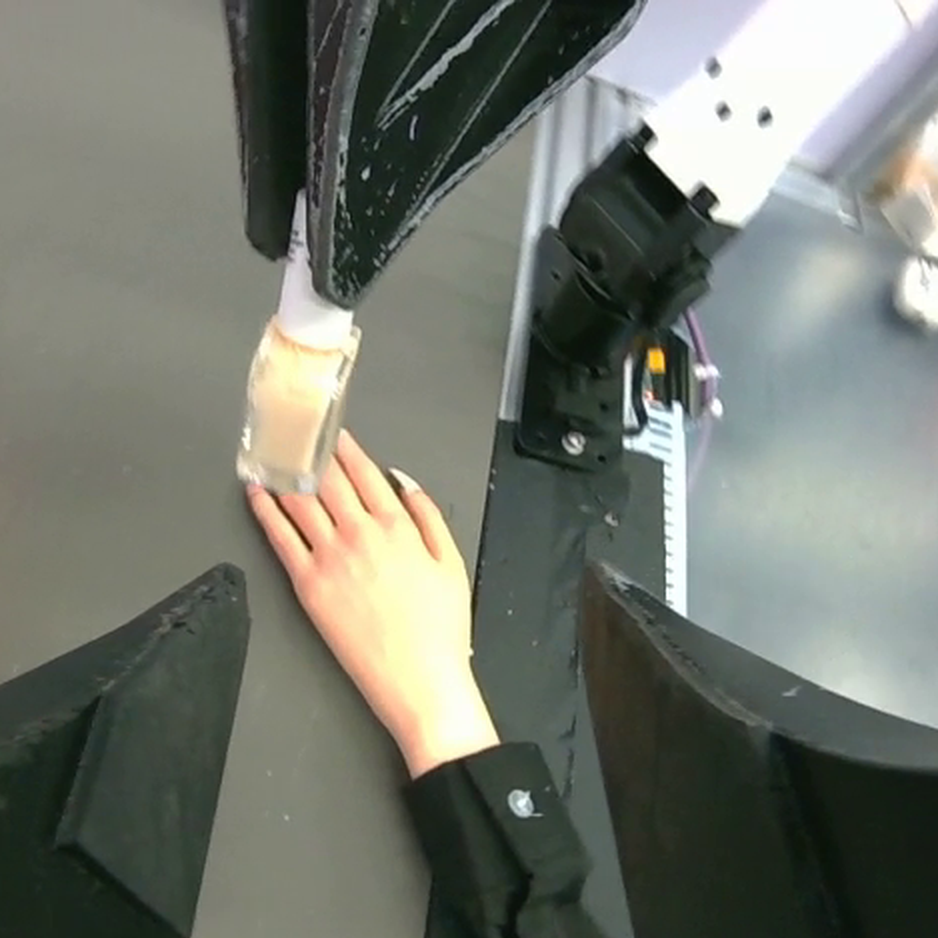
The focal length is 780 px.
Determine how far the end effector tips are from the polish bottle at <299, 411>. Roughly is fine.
around 4 centimeters
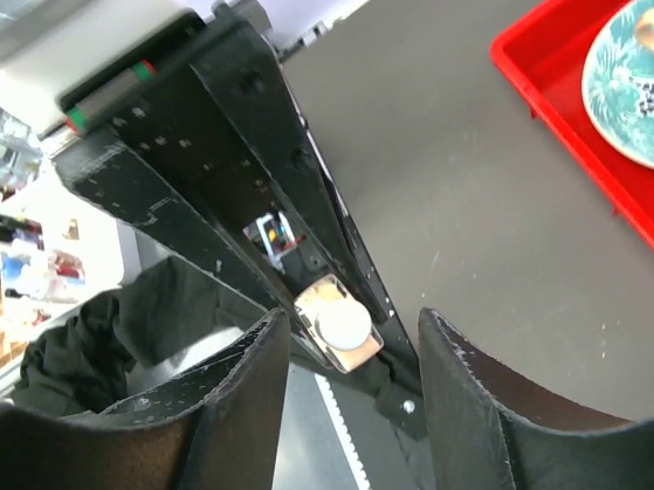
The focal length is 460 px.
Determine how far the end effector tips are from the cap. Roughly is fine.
around 2 centimeters
